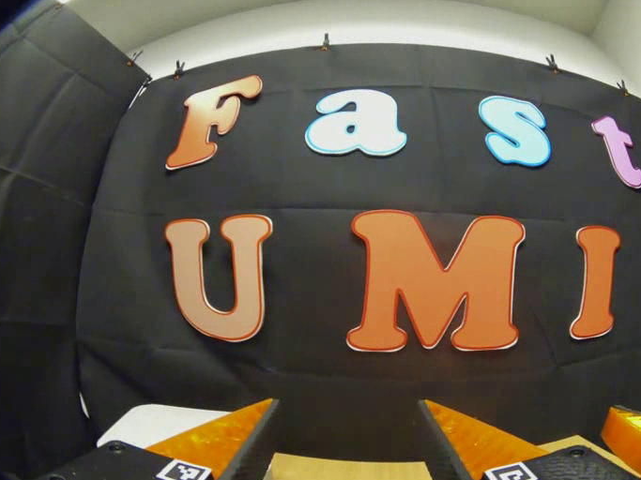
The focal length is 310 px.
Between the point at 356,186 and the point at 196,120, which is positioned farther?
the point at 196,120

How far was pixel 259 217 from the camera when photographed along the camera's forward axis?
2.294ft

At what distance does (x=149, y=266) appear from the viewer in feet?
2.495

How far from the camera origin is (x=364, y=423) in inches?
22.55

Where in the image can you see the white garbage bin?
(149, 425)

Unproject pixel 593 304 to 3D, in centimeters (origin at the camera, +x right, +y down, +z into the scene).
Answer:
(62.8, 16.0, 46.3)

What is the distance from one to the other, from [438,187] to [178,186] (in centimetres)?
70.1

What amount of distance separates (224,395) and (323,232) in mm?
536

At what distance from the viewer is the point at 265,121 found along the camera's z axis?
0.772m

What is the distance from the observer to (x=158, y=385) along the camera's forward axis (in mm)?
663

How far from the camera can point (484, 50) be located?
68.3 centimetres

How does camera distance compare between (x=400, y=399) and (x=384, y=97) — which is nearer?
(x=400, y=399)

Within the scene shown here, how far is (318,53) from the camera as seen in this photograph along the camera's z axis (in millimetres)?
789

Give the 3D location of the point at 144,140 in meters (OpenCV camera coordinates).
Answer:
(-0.623, -0.404, 0.874)

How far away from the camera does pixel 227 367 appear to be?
2.186 ft

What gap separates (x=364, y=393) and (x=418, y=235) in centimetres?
41.8

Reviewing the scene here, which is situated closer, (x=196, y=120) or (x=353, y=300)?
(x=353, y=300)

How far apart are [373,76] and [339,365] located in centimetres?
86.0
